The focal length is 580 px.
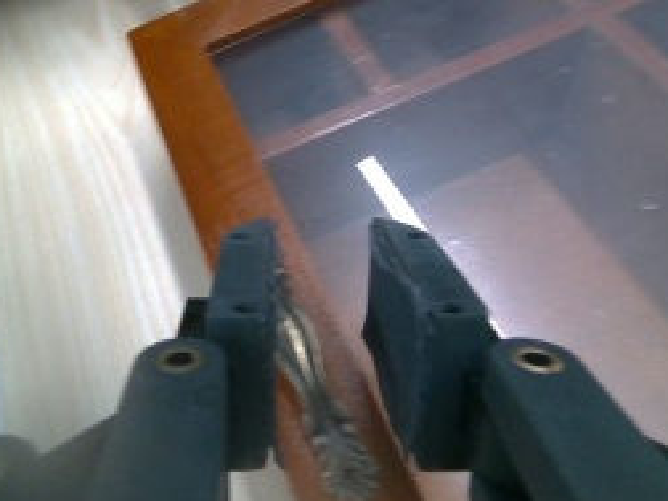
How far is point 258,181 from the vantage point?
162mm

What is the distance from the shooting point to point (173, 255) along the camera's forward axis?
21.0 centimetres

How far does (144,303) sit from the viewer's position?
20.1 cm

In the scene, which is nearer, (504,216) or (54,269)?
(504,216)

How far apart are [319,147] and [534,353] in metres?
0.12

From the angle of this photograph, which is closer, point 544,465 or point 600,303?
point 544,465

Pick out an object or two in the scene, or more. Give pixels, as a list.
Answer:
- metal latch (319,401)

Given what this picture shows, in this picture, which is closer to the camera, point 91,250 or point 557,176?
point 557,176

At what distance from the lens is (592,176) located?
0.611ft

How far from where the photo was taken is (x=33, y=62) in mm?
276

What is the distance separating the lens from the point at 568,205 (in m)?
0.18

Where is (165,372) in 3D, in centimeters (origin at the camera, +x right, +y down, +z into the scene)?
(-1.9, 1.4, 6.4)

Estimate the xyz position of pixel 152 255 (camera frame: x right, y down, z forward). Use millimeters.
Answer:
(-68, 2, 211)

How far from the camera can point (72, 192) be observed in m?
0.23

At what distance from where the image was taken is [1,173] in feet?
0.79

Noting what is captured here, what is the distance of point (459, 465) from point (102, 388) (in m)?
0.14

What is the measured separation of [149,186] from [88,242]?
33 millimetres

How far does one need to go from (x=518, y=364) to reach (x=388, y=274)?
0.03 m
